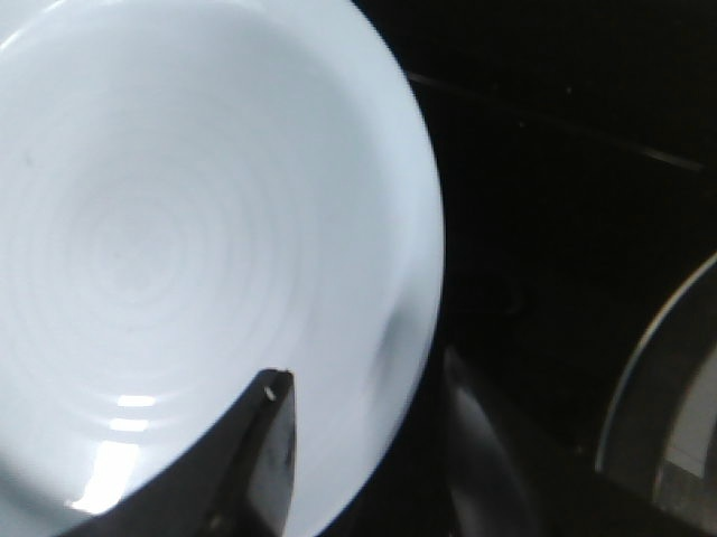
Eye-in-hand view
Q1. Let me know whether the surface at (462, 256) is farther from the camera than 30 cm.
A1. no

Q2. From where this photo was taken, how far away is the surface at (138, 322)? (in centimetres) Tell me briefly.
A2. I'd say 17.0 cm.

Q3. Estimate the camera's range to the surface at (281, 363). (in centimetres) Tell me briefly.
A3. It's about 15.8 cm away.

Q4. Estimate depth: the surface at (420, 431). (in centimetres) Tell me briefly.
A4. Estimated at 15.2 cm.

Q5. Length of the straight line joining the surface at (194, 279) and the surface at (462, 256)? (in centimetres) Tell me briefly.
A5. Roughly 8.0 cm.

